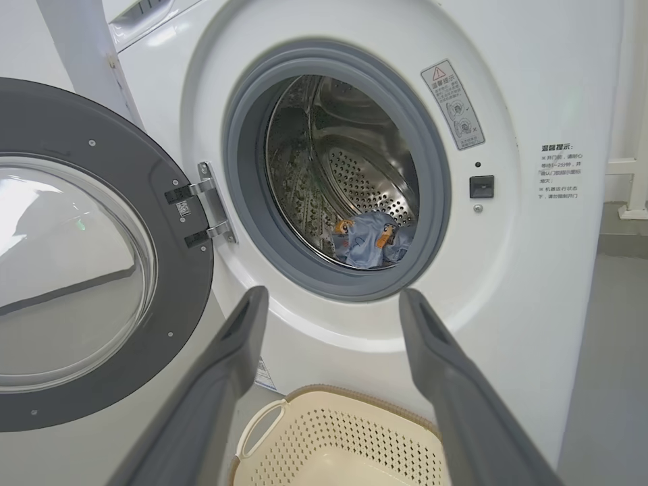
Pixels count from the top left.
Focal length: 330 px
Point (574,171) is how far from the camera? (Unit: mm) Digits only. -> 260
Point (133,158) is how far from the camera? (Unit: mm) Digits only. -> 434
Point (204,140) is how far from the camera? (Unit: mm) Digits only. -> 481
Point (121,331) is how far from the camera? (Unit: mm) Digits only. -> 467
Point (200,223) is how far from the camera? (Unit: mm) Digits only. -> 510
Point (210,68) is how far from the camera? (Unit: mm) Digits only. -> 416
